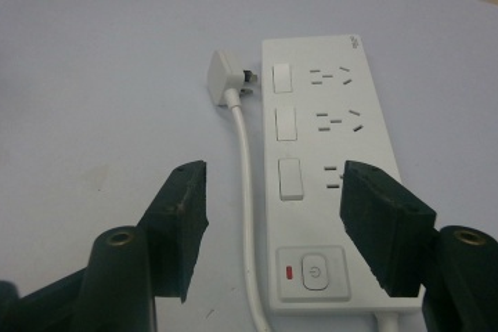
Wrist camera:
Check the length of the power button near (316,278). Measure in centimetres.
1.8 centimetres
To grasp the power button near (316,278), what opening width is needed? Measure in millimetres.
13 millimetres
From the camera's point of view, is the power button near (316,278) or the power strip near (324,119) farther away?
the power strip
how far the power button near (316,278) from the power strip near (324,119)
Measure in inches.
4.3 inches
